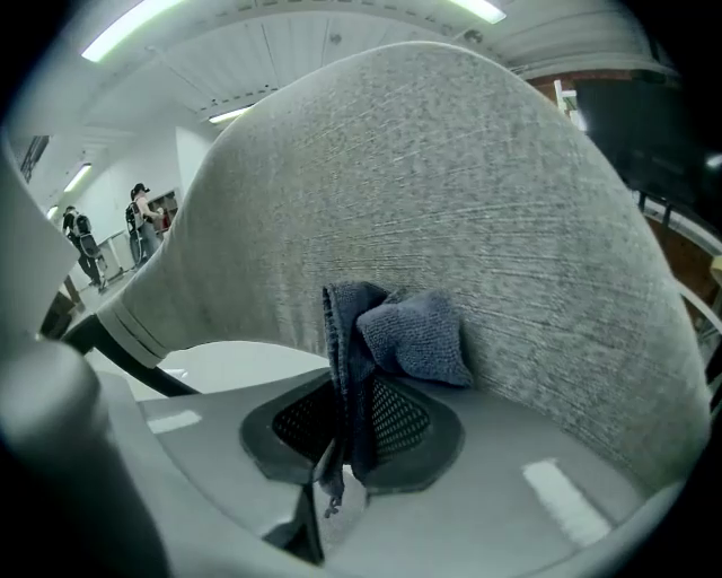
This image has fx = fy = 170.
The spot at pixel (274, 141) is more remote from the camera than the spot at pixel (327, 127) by 2.2 cm.
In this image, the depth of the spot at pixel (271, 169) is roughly 11.5 cm.
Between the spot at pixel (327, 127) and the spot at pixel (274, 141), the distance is 5.5 cm.
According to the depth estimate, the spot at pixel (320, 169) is 9.6 cm from the camera.
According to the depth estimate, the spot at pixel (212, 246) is 14.4 cm from the camera.
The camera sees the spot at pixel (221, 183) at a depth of 12.8 cm.
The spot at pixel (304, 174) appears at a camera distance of 10.4 cm.
